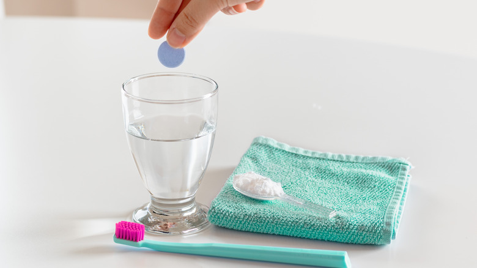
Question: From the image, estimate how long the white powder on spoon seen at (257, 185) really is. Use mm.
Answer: Maybe 41 millimeters.

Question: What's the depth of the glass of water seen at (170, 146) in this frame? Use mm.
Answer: The camera is 615 millimeters from the glass of water seen at (170, 146).

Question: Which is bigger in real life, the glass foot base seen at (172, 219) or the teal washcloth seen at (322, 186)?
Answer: It'd be the teal washcloth.

